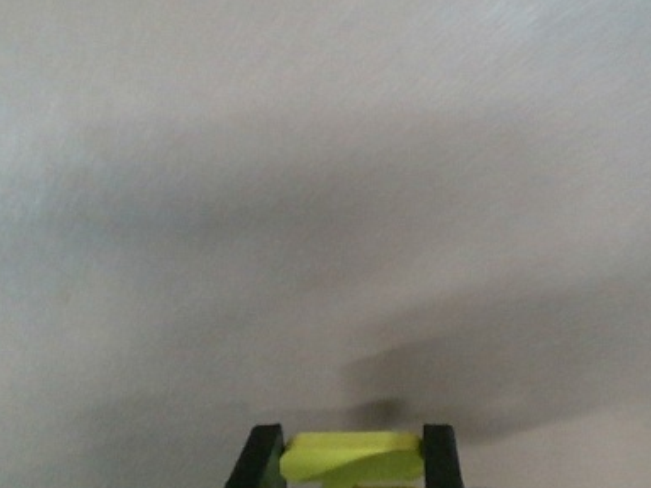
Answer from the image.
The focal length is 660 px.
Prompt: Which of these is closer to the viewer: the spot at (x=272, y=316) or the spot at (x=255, y=438)?
Response: spot at (x=255, y=438)

Prompt: Which of these is closer to the viewer: the spot at (x=324, y=322) or the spot at (x=623, y=85)?
Response: spot at (x=623, y=85)

Prompt: Q: distance between the spot at (x=324, y=322) and the small yellow-green foam letter at (x=356, y=483) (inches)? Just the number.
Response: 1.8

Prompt: What's the depth to the small yellow-green foam letter at (x=356, y=483) (inches)? Just the number.
Response: 6.1

Prompt: Can you tell how far the spot at (x=636, y=153) is from the camera (inches)? Just the number.
Response: 6.3

